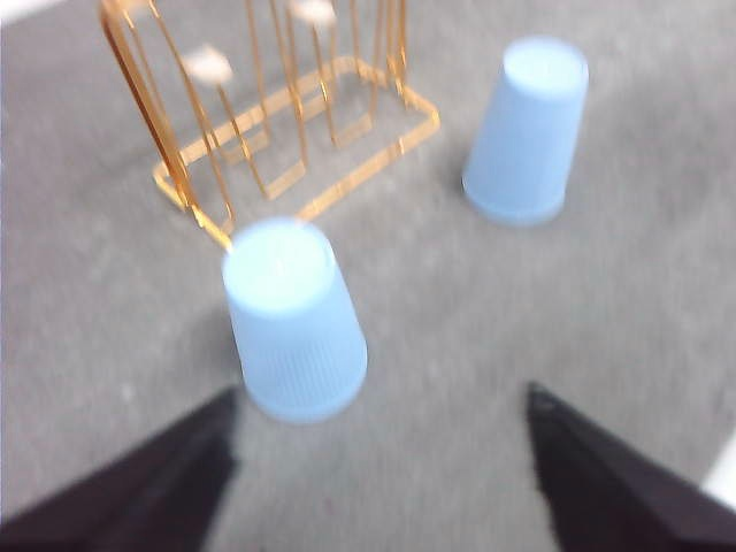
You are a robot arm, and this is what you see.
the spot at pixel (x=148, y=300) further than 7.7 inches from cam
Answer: Yes.
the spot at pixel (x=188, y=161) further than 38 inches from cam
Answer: No.
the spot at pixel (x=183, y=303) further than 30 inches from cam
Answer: No.
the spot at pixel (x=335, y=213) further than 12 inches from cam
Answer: Yes.
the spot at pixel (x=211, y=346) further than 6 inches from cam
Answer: Yes.
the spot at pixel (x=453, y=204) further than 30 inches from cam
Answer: No.
